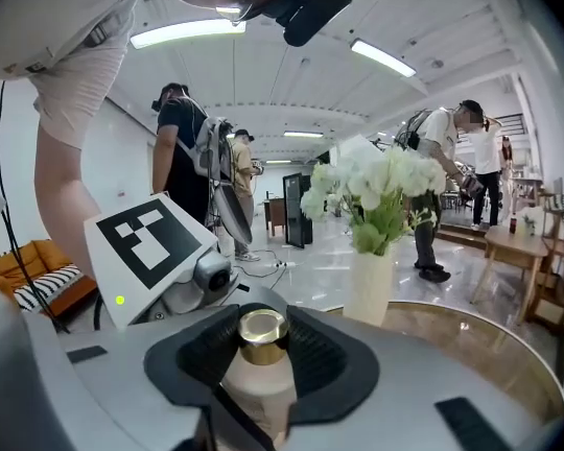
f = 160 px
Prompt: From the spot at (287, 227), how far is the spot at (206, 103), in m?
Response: Roughly 3.065m.

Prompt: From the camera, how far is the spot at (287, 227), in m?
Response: Roughly 2.454m.

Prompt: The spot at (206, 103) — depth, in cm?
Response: Roughly 257.7cm.

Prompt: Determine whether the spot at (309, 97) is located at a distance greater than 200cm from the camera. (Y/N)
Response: Y.

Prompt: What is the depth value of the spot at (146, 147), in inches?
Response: Roughly 103.0in.

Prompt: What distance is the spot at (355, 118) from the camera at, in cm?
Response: Roughly 359.9cm.

